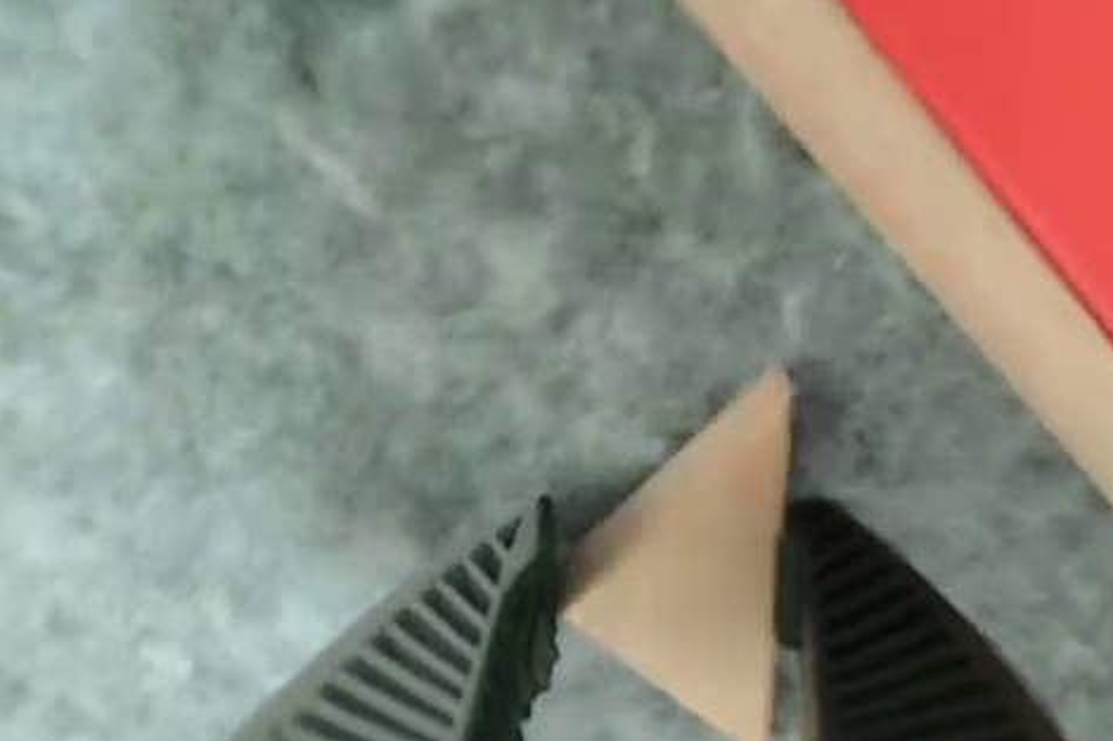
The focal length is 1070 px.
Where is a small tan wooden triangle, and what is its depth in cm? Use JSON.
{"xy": [695, 588], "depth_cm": 11.1}
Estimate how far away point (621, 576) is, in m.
0.110
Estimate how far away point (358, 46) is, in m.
0.096
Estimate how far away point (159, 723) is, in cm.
12.7
